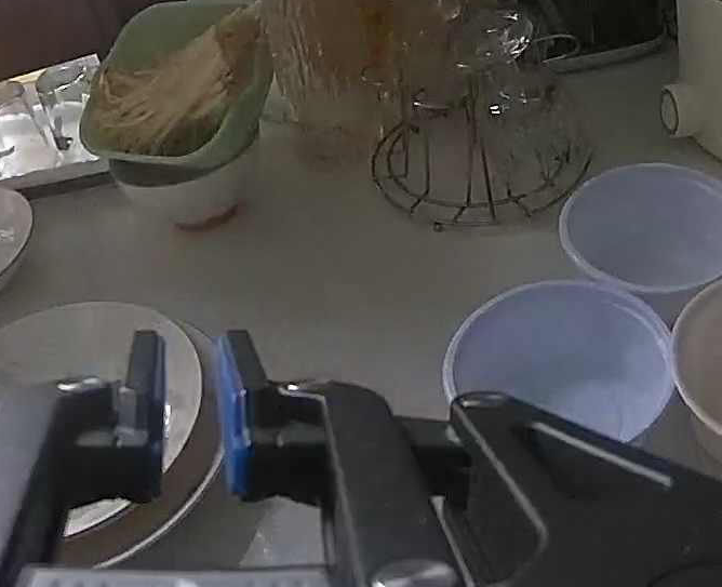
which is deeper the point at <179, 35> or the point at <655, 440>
the point at <179, 35>
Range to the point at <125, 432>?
9.5 cm
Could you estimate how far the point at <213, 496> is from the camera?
41.5 cm
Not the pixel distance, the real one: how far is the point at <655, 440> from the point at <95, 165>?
50.5 cm
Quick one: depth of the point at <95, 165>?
66.1 cm
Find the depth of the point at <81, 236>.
62.2 cm
